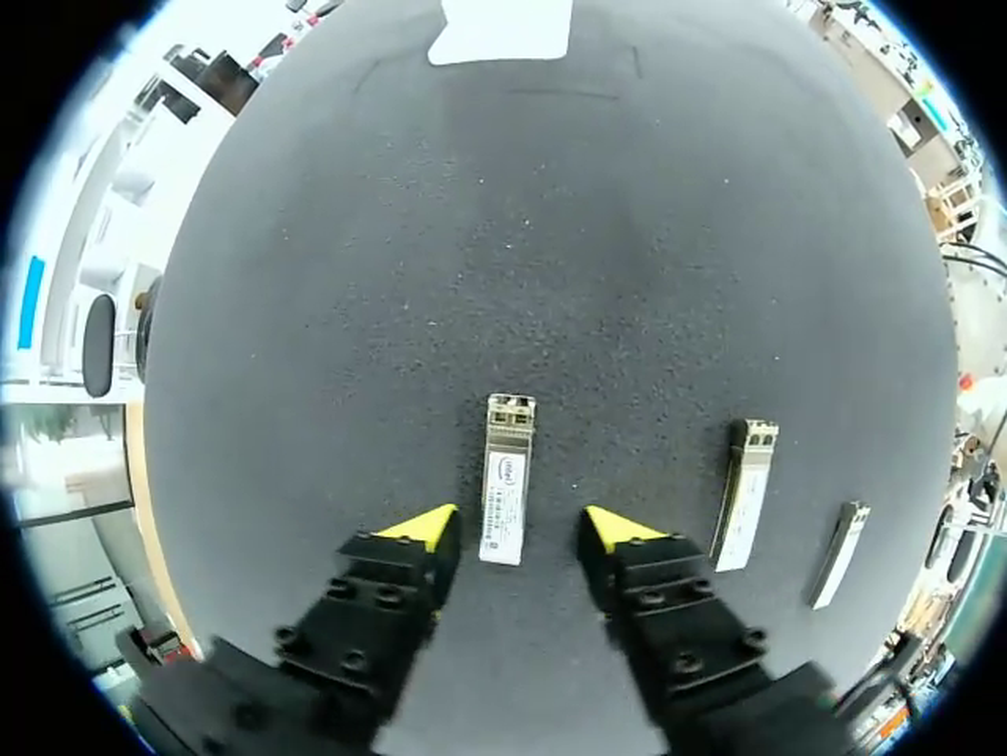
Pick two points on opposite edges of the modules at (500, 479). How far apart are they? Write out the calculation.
Physical size ≈ 1.4 cm
Edge pixels: (483, 478), (527, 481)
Size in pixels = √((527 − 483)² + (481 − 478)²) = 44 px
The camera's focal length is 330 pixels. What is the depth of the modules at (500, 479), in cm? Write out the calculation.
Distance = focal length × physical size / size in pixels = 330 × 1.4 / 44 = 10.5 cm
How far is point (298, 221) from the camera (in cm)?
12.1
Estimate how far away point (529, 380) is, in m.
0.107
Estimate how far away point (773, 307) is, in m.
0.099
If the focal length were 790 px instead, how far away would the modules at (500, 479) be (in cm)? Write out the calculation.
Distance = focal length × physical size / size in pixels = 790 × 1.4 / 44 = 25.1 cm
